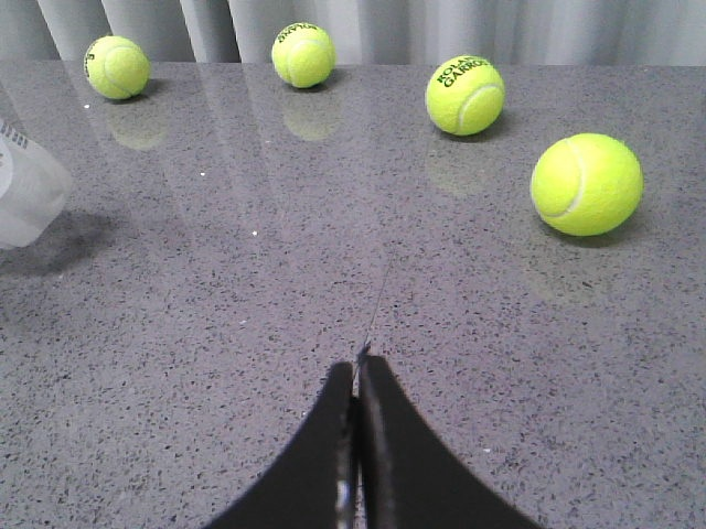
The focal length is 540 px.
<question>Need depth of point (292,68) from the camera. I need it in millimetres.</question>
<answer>569 mm</answer>
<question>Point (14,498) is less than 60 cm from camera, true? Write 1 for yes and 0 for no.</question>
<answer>1</answer>
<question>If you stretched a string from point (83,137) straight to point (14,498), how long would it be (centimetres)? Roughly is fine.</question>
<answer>42 cm</answer>
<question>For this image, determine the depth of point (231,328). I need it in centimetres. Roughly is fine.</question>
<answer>32 cm</answer>
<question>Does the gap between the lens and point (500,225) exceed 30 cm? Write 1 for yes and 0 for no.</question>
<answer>1</answer>
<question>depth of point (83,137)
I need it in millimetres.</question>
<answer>573 mm</answer>
